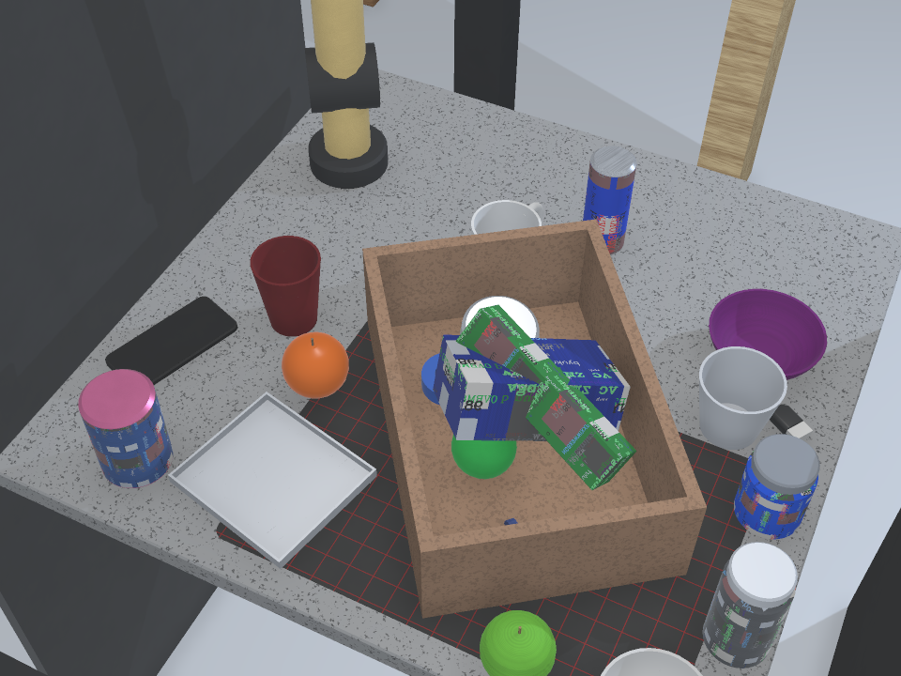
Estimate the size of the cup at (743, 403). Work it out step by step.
True size ≈ 10.4 cm
Endpoints: (743, 347), (743, 447)
Apparent size = 447 − 347 = 100 px
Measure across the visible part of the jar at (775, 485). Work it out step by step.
True size ≈ 6.5 cm
Endpoints: (743, 475), (811, 498)
Apparent size = √((811 − 743)² + (498 − 475)²) = 72 px
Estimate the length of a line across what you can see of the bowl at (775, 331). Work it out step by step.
True size ≈ 12.8 cm
Endpoints: (715, 306), (824, 352)
Apparent size = √((824 − 715)² + (352 − 306)²) = 118 px
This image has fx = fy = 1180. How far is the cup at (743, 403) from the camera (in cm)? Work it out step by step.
Depth = focal length × true size ÷ apparent size = 1180 × 10.4 ÷ 100 = 122.7 cm
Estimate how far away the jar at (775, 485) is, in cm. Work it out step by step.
Depth = focal length × true size ÷ apparent size = 1180 × 6.5 ÷ 72 = 106.5 cm
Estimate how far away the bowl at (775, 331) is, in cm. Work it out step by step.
Depth = focal length × true size ÷ apparent size = 1180 × 12.8 ÷ 118 = 128.0 cm
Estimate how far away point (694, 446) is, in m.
1.250
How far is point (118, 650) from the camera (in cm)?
183.5
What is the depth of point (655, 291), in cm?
139.8
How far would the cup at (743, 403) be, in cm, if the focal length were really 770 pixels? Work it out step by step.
Depth = focal length × true size ÷ apparent size = 770 × 10.4 ÷ 100 = 80.1 cm
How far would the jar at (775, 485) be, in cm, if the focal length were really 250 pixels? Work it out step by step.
Depth = focal length × true size ÷ apparent size = 250 × 6.5 ÷ 72 = 22.6 cm
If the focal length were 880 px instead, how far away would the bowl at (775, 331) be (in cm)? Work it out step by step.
Depth = focal length × true size ÷ apparent size = 880 × 12.8 ÷ 118 = 95.5 cm
